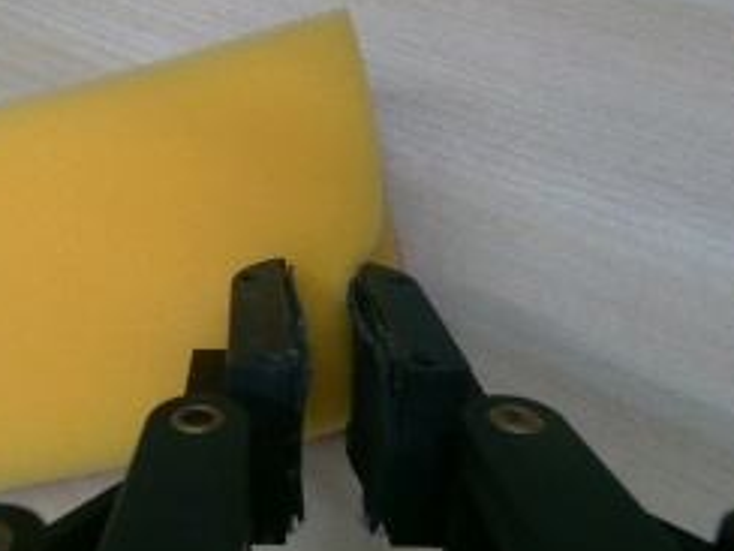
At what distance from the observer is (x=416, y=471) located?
0.08 metres

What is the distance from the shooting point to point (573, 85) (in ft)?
0.47

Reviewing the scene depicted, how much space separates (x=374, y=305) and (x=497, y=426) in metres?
0.03

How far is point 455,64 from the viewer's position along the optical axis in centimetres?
14.5

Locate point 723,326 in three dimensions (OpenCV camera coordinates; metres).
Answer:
(0.063, 0.009, 0.129)

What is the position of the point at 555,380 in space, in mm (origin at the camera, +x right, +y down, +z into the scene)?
(34, 20, 128)

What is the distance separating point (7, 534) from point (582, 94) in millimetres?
130

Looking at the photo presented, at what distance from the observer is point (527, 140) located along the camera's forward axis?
0.14m

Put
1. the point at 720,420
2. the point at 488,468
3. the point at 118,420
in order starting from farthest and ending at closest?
the point at 720,420 → the point at 118,420 → the point at 488,468

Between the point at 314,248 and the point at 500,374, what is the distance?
0.151 feet

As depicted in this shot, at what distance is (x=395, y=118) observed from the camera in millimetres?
143

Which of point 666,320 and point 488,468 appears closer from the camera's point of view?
point 488,468

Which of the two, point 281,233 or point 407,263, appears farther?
point 407,263

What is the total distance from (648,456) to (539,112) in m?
0.07

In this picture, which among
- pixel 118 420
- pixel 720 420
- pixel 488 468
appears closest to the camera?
pixel 488 468

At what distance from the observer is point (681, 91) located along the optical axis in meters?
0.14

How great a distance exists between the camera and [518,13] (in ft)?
0.48

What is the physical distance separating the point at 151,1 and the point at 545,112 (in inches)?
3.78

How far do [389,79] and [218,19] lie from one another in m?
0.04

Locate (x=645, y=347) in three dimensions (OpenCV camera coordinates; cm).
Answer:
(5.0, 1.3, 12.9)

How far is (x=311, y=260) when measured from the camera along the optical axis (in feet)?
0.35

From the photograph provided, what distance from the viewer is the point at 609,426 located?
0.412ft

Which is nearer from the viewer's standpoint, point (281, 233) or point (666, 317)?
point (281, 233)
